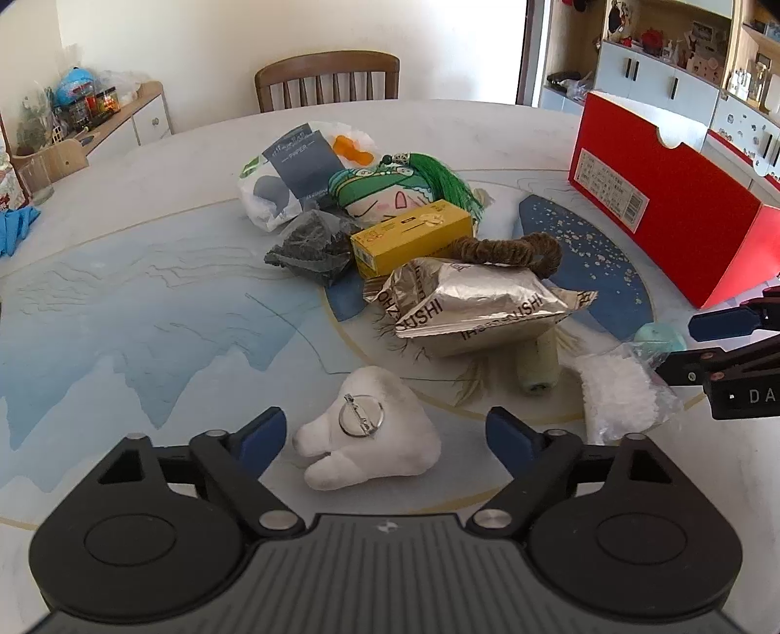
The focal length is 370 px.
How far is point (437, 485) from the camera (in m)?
0.149
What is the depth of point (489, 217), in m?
0.289
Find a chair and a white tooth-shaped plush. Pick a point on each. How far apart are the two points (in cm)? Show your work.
Chair: pixel (326, 77), depth ~ 97.4 cm
White tooth-shaped plush: pixel (364, 439), depth ~ 14.0 cm
Offset in the image plane ~ 86.9 cm
Depth offset = 97.4 - 14.0 = 83.4 cm
Distance = sqrt(offset in the image plane**2 + depth offset**2) = sqrt(86.9**2 + 83.4**2) = 120.4 cm
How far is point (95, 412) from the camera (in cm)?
16.3
